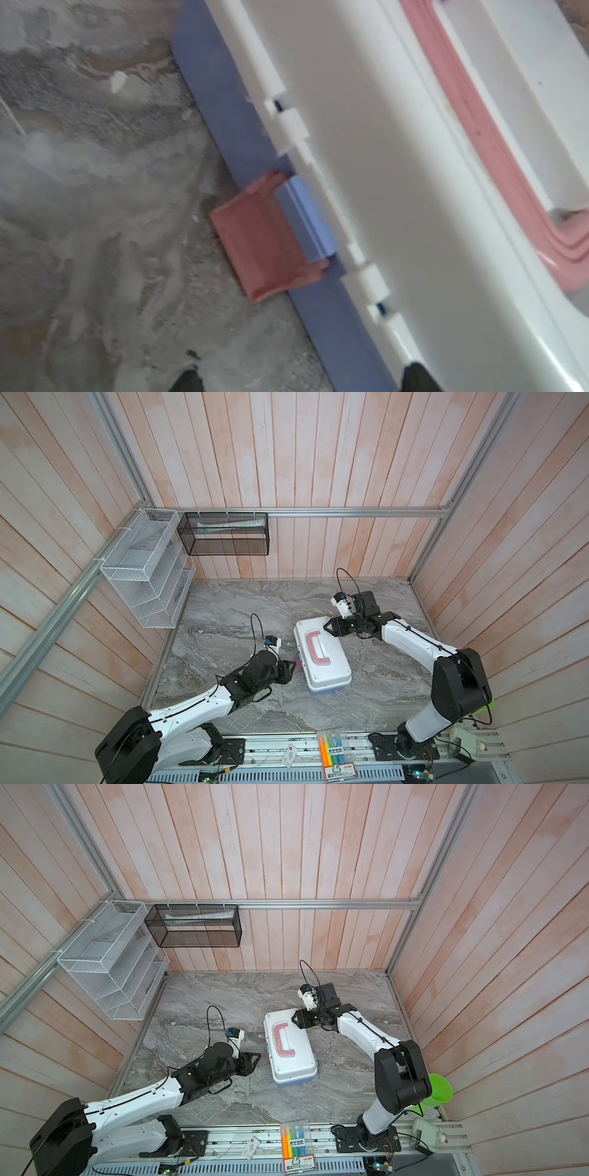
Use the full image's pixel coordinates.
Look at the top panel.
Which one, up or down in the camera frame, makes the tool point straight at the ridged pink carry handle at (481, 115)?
up
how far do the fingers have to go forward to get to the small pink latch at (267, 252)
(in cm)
roughly 8.7cm
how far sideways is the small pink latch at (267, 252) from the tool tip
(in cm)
left by 1.4cm
